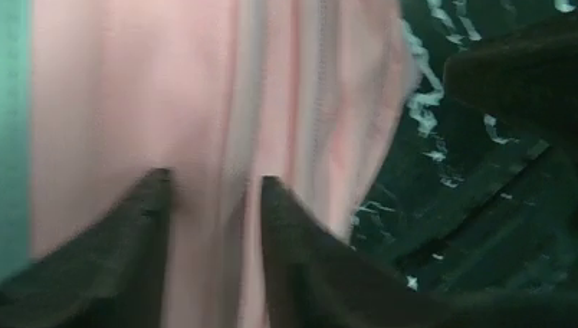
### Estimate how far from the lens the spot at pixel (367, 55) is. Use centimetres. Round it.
23 cm.

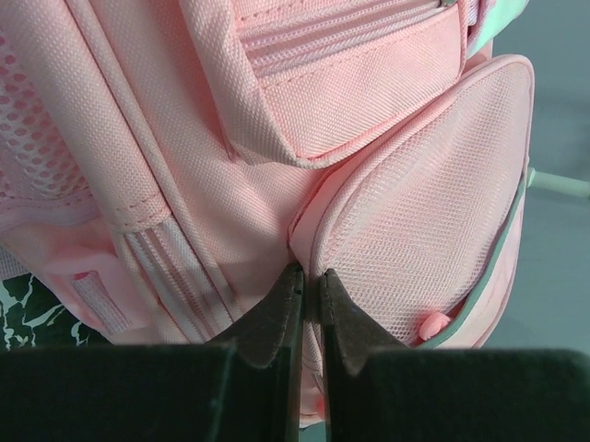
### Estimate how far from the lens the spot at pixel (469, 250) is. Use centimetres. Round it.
19 cm.

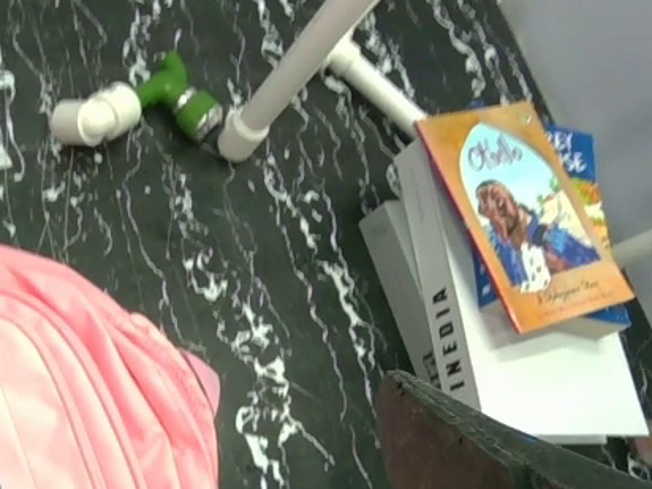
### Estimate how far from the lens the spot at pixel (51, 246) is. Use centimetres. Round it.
50 cm.

